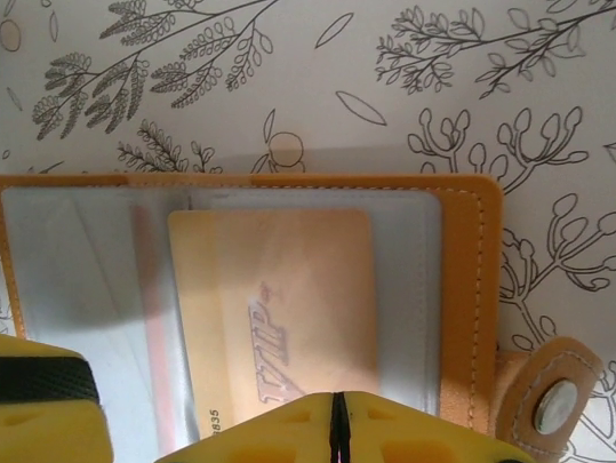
**Question:** Tell me the distance between the camera and point x=345, y=58. Measure in mm. Answer in a sentence.
**Answer:** By my estimate, point x=345, y=58 is 103 millimeters from the camera.

**Question:** How far away from the viewer does the yellow card located at x=273, y=298 sit? Measure in mm. Answer in a sentence.
**Answer:** The range from the camera to the yellow card located at x=273, y=298 is 108 millimeters.

**Question:** What's the camera-distance offset of point x=146, y=453 beyond point x=583, y=0? Measure in mm. Answer in a sentence.
**Answer:** Measured from the camera, point x=146, y=453 sits behind point x=583, y=0 by 58 millimeters.

